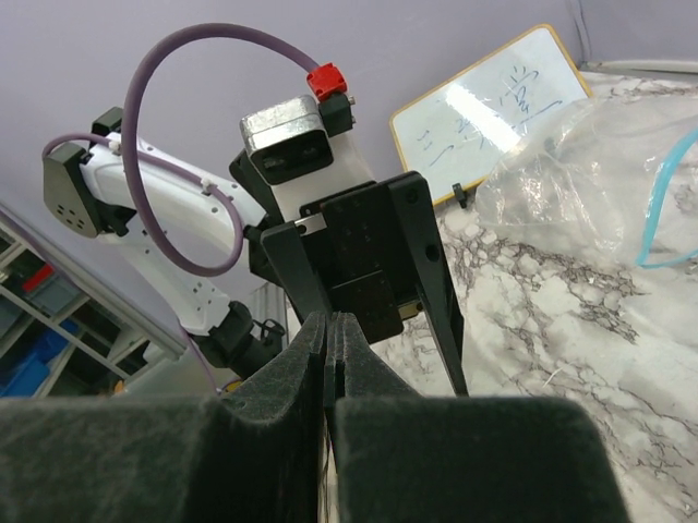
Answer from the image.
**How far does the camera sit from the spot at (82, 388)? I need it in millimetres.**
2498

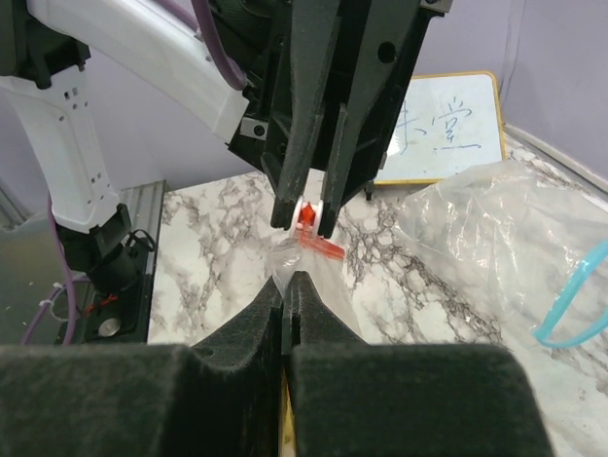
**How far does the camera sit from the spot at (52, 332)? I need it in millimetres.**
534

